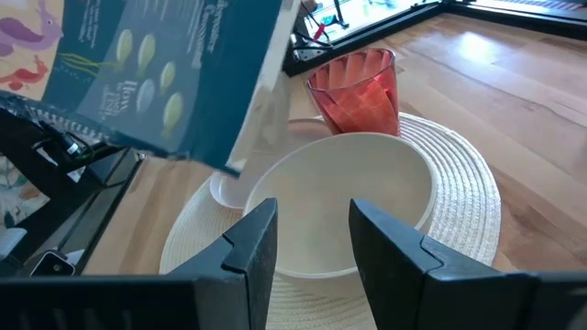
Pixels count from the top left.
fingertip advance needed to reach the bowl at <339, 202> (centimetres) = 16.3
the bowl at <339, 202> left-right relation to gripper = right
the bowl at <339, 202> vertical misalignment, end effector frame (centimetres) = down 7.9
